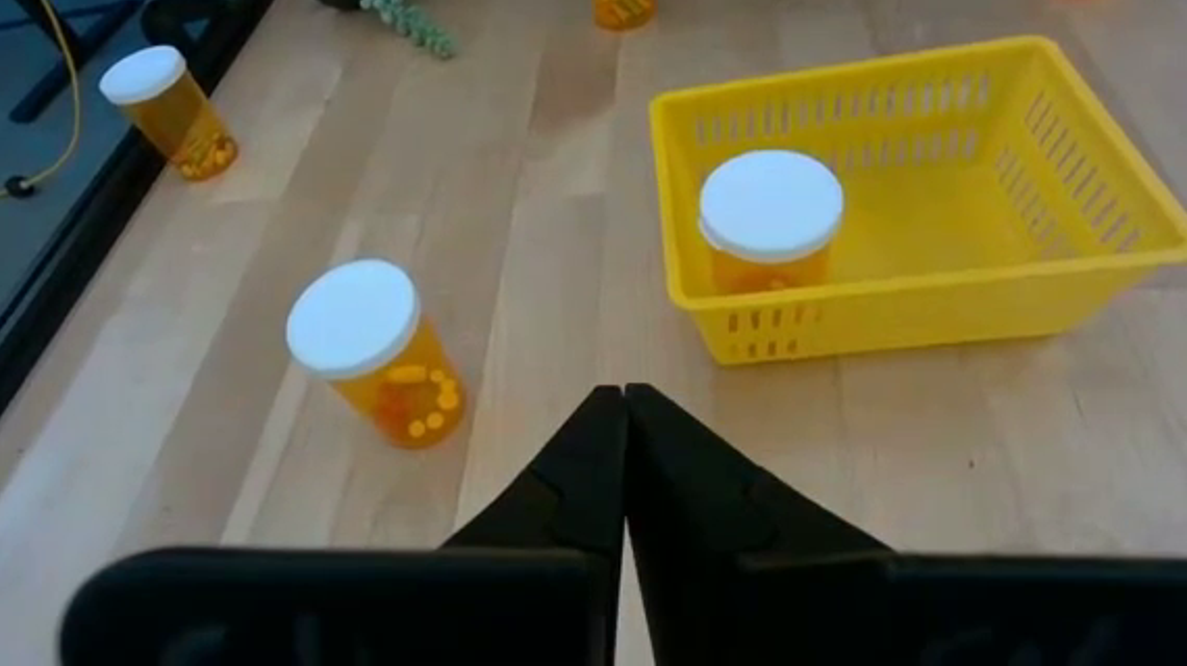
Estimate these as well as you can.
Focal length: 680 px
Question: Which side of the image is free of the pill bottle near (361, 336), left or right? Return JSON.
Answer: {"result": "right"}

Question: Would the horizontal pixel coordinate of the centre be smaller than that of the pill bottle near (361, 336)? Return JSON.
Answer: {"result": "no"}

